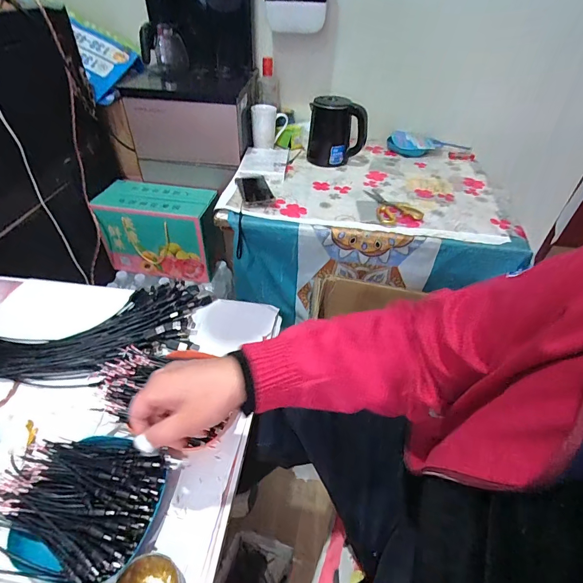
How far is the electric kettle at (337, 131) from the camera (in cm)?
106.0
